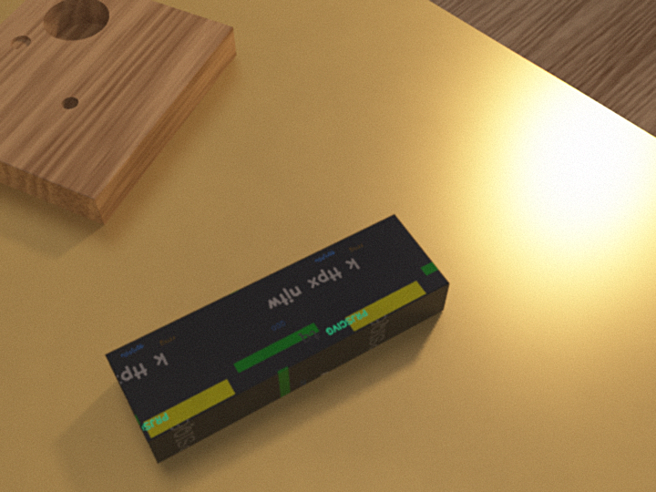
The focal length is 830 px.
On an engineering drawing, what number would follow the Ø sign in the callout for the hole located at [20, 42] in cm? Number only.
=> 1.3
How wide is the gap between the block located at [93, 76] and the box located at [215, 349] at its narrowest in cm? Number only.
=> 9.8
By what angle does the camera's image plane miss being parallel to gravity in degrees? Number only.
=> 55
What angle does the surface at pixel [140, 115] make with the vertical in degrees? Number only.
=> 90
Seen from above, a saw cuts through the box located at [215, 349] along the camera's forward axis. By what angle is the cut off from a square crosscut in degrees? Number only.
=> 31
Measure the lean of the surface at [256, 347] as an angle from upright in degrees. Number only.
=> 90
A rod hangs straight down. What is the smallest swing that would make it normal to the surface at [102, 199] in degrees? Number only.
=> 90
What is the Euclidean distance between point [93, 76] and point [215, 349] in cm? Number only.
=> 21.8
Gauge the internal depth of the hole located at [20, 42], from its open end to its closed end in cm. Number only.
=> 0.3
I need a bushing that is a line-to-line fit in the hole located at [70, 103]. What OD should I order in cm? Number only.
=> 1.0
